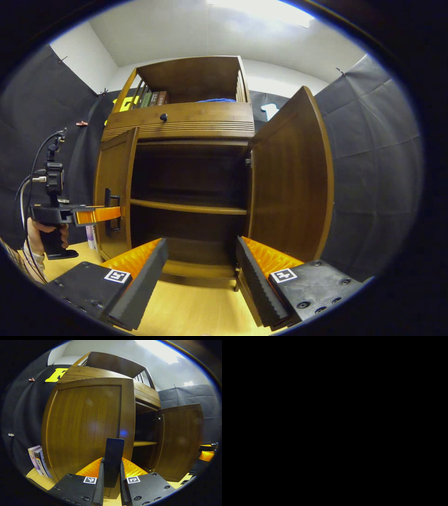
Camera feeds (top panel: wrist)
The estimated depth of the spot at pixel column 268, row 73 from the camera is 1631 mm.
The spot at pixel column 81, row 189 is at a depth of 725 mm.
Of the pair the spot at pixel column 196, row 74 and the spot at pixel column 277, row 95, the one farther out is the spot at pixel column 277, row 95.
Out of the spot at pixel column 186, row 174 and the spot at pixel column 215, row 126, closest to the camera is the spot at pixel column 215, row 126.
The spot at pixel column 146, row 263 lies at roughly 81 mm from the camera.
